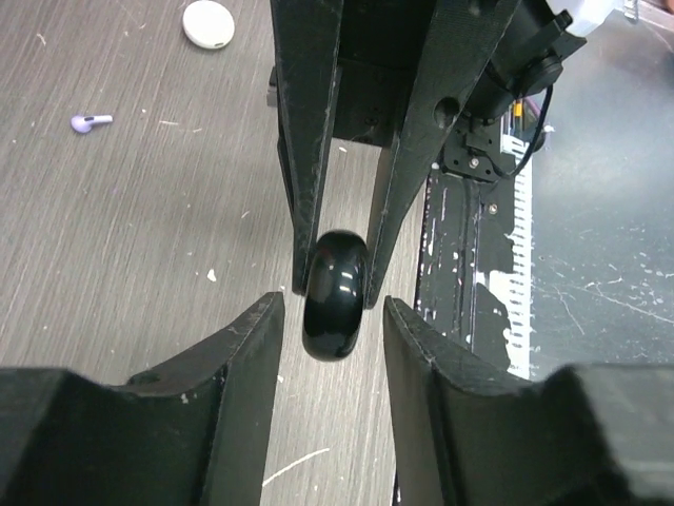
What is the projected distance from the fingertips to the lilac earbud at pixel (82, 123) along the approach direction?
Roughly 9 in ahead of the tips.
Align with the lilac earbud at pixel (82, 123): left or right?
I'd say left.
